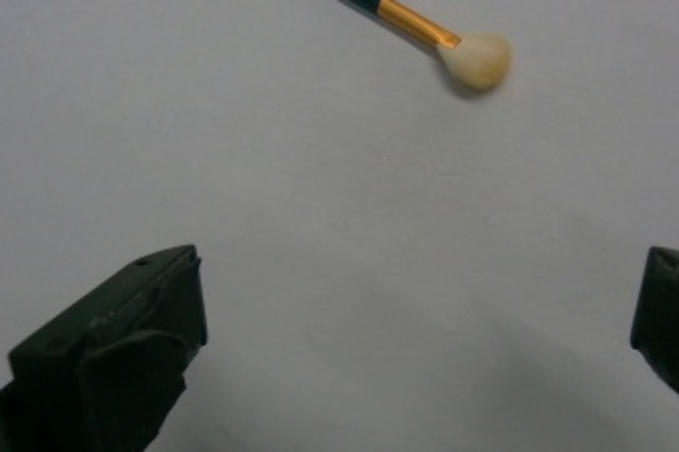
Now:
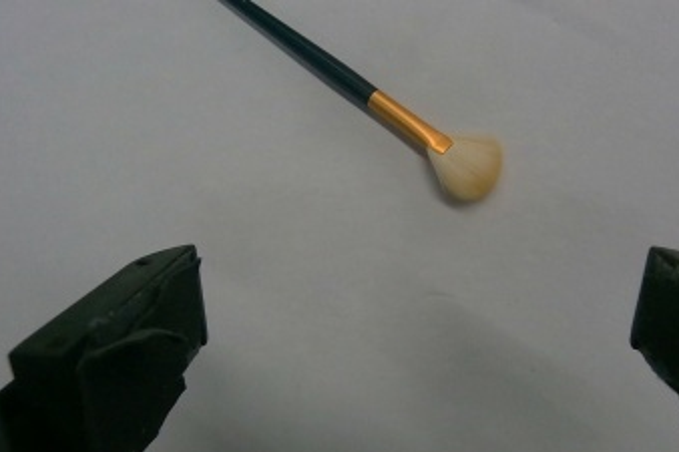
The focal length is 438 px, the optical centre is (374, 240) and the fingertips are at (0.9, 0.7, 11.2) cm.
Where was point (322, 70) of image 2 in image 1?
out of view
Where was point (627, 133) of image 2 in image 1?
[632, 32]
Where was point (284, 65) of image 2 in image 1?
out of view
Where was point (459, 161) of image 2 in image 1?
[469, 53]
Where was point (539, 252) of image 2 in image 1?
[551, 135]
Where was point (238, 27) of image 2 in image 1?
out of view
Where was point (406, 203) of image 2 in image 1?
[418, 97]
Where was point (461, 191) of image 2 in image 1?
[472, 79]
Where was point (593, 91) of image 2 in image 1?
out of view
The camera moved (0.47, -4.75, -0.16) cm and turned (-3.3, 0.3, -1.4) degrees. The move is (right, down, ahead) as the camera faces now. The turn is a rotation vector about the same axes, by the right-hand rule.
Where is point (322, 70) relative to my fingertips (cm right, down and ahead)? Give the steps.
Match in image 1: out of view, so can't triangulate
Depth by eye ≈ 17.3 cm
Right of the camera = (x - centre x) * depth / focal length = (322 - 374) * 17.3 / 438 = -2.1 cm
Down from the camera = (y - centre y) * depth / focal length = (70 - 240) * 17.3 / 438 = -6.7 cm
Offset = (right, down, depth) - fingertips = (-2.1, -6.7, 17.3) - (0.9, 0.7, 11.2) = (-3.0, -7.4, 6.1) cm
Is that point where the fingertips would close? no
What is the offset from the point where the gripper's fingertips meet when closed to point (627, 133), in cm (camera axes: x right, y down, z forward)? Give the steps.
Match in image 1: (632, 32)
Lens distortion: small
Corrected for the turn = (632, 32) rotated by (3.3, -0.3, 1.4) degrees = (642, 8)
Disparity in y = 8 - 133 = -125 px
Pixels from centre = 8 - 240 = -232 px
Depth = (focal length * move down - pixels from centre * move ahead) / disparity = (438 * (-4.75) - (-232) * (-0.16)) / (-125) = (-2080.5 - 37.12) / (-125) = -2117.62 / (-125) = 16.9 cm
Right of the camera = (x - centre x) * depth / focal length = (627 - 374) * 16.9 / 438 = 9.8 cm
Down from the camera = (y - centre y) * depth / focal length = (133 - 240) * 16.9 / 438 = -4.1 cm
Offset = (right, down, depth) - fingertips = (9.8, -4.1, 16.9) - (0.9, 0.7, 11.2) = (8.9, -4.8, 5.7) cm
Is that point where the fingertips would close? no
